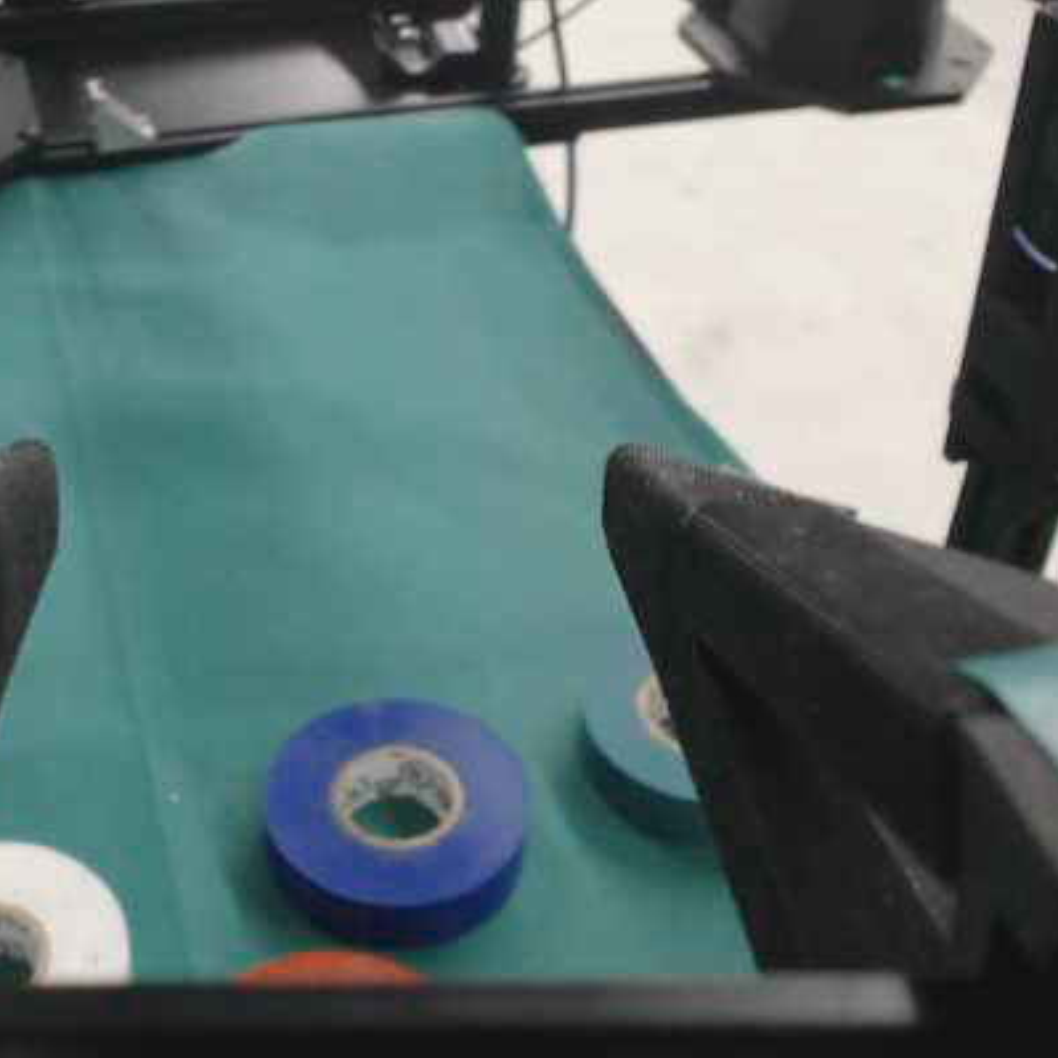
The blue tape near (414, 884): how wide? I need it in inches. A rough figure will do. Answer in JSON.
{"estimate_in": 3}
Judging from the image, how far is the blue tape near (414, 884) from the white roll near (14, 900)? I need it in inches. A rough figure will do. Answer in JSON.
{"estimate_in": 4}
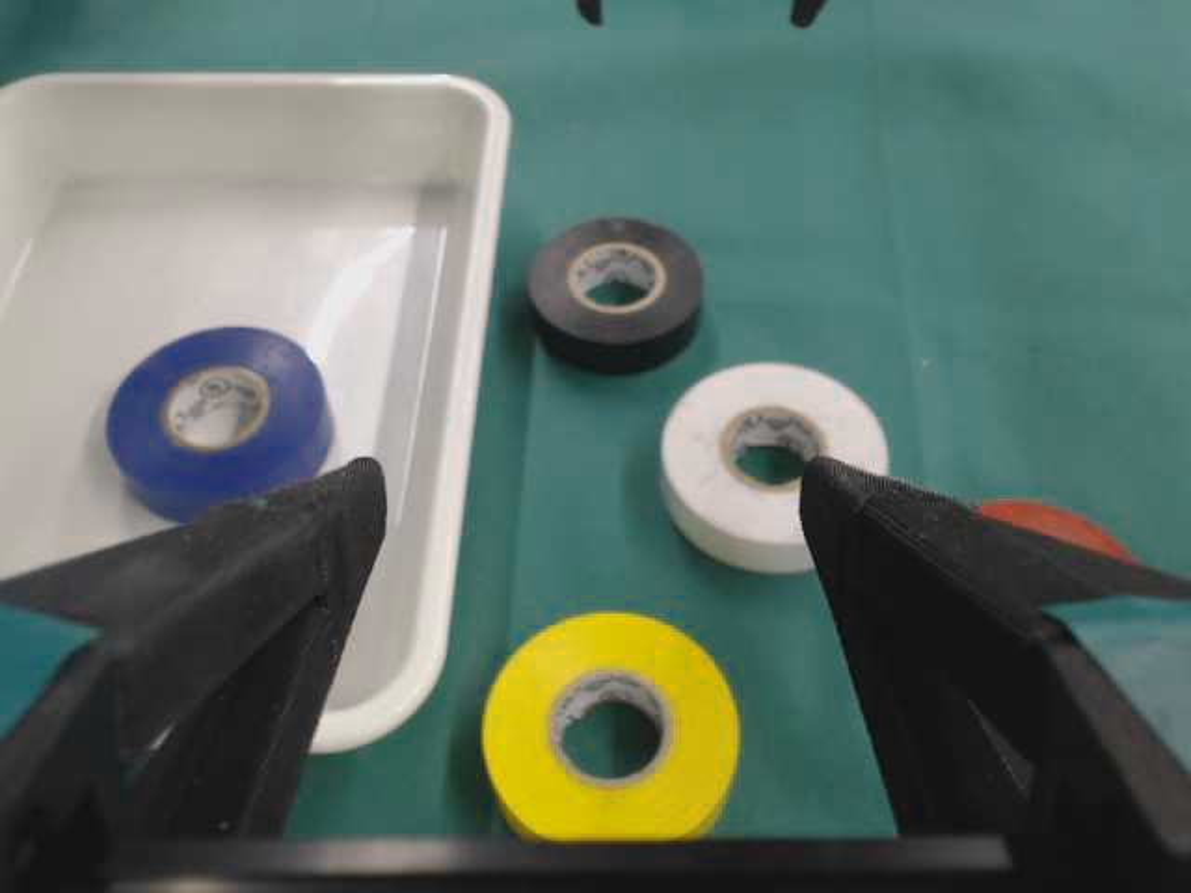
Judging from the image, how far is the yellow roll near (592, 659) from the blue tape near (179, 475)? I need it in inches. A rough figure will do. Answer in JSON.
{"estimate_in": 6}
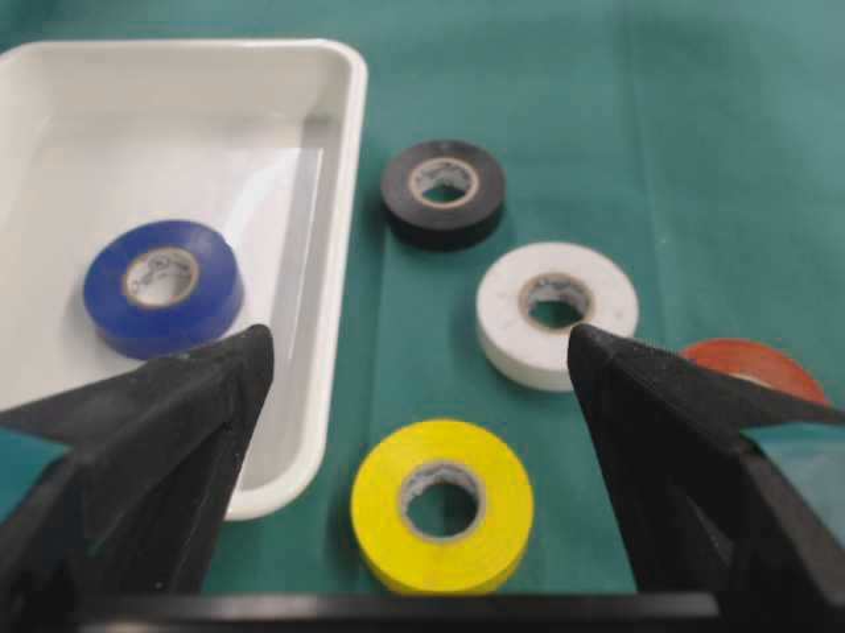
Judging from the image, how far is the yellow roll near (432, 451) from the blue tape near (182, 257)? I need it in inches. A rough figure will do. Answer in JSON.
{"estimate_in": 6}
